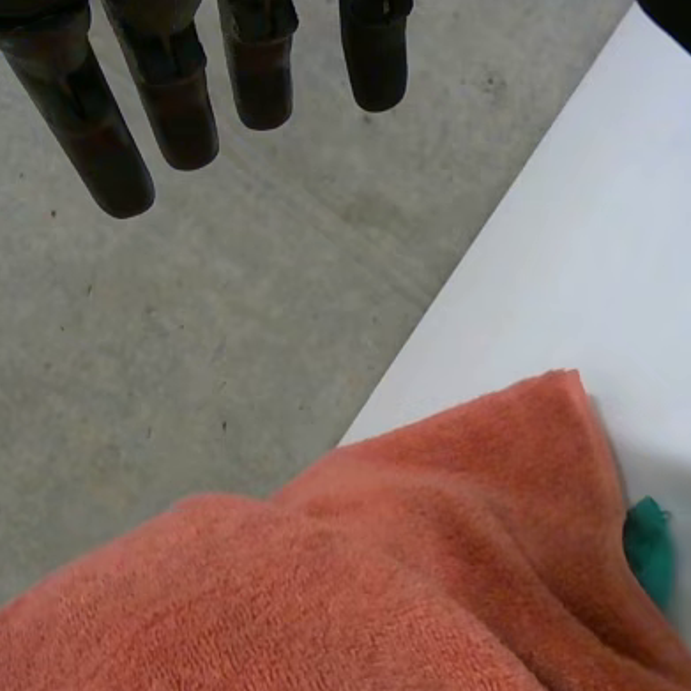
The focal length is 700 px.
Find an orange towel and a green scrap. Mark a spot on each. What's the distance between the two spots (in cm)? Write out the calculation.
Orange towel: pixel (326, 651), depth ~ 20.1 cm
Green scrap: pixel (647, 552), depth ~ 26.4 cm
Difference in the image plane ~ 11.7 cm
Depth difference = 26.4 - 20.1 = 6.3 cm
Straight-line distance = sqrt(difference in the image plane**2 + depth difference**2) = sqrt(11.7**2 + 6.3**2) = 13.3 cm
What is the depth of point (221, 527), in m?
0.276
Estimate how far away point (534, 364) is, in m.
0.437
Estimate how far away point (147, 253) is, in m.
0.597
